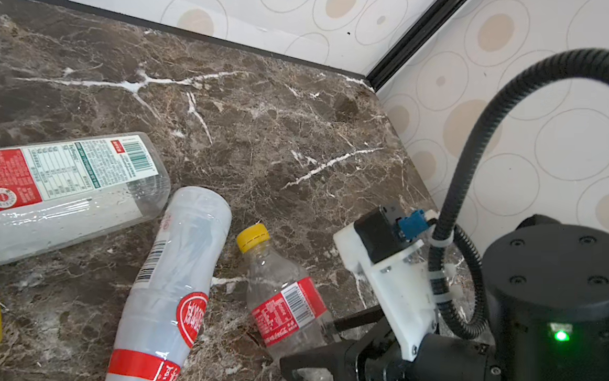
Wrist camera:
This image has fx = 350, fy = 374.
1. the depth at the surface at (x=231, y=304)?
Approximately 320 millimeters.
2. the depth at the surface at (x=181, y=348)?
Approximately 230 millimeters.
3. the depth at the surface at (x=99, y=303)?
Approximately 255 millimeters.
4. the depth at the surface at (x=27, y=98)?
Approximately 299 millimeters.
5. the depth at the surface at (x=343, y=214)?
Approximately 486 millimeters.
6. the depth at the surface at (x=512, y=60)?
Approximately 639 millimeters.
